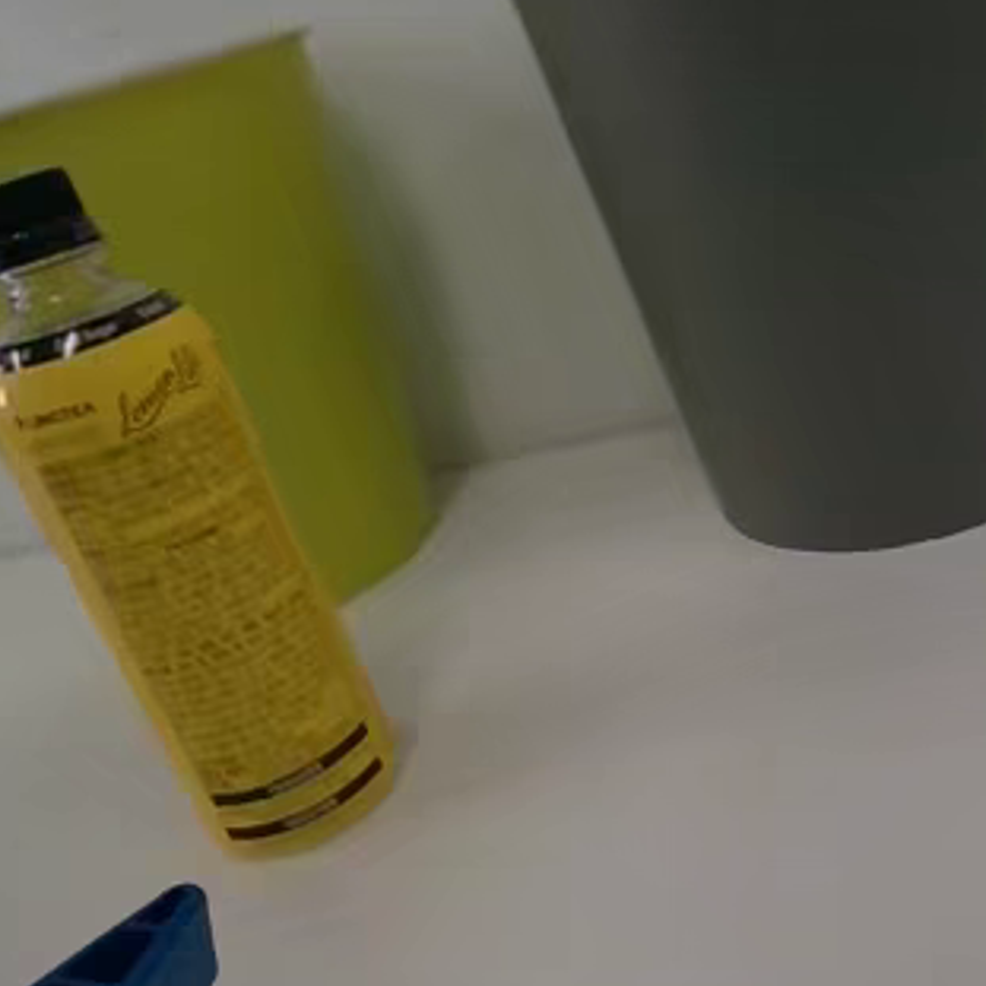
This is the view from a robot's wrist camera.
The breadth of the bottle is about 6 cm.
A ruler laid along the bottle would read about 20 cm.
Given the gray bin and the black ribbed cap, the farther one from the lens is the gray bin.
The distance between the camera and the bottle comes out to 32 cm.
